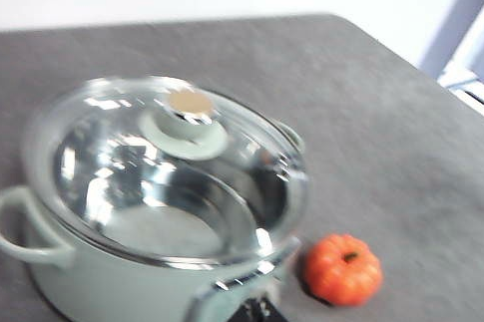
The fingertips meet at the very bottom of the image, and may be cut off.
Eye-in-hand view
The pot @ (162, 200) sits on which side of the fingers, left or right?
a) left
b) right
a
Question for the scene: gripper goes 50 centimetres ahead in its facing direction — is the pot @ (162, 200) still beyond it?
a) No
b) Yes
a
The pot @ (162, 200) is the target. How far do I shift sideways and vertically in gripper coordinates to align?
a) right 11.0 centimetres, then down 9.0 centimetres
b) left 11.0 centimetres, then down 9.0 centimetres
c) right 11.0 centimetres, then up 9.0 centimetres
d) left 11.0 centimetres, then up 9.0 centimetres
b
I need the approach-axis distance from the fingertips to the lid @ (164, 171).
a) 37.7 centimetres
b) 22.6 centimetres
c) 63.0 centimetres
a
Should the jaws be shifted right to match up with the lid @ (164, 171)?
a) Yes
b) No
b
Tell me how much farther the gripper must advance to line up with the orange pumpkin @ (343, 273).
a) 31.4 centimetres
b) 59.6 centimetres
a
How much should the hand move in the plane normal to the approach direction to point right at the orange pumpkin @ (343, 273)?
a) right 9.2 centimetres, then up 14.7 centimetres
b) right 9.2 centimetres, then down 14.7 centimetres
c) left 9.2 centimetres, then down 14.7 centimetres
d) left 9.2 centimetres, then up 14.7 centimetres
b
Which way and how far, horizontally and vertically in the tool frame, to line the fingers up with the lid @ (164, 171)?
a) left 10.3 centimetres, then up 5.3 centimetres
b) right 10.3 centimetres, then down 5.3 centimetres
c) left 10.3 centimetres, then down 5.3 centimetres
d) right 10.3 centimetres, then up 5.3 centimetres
c
